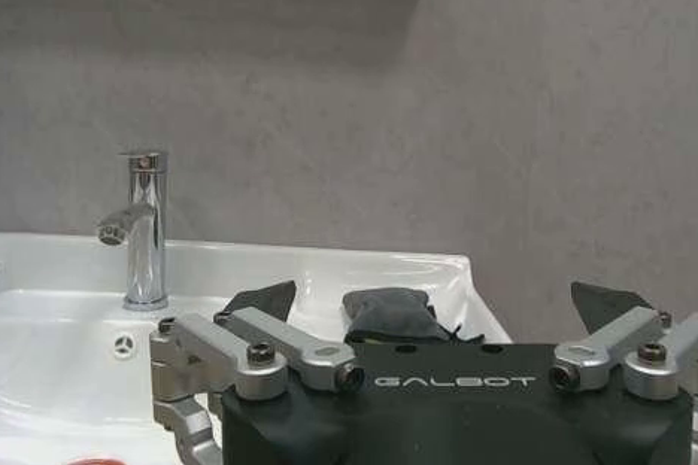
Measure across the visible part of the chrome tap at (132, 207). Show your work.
True span: about 18.7 cm
Opposite edges: (131, 309), (133, 152)
Span in the image = sqrt((133 - 131)^2 + (309 - 152)^2) = 157 px
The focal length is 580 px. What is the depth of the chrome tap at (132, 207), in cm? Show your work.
Depth = focal length * true span / span in the image = 580 * 18.7 / 157 = 69.1 cm
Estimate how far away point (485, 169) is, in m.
0.78
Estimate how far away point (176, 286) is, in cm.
72.7
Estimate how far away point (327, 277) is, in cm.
73.7
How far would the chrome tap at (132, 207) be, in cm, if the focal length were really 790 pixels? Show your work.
Depth = focal length * true span / span in the image = 790 * 18.7 / 157 = 94.1 cm
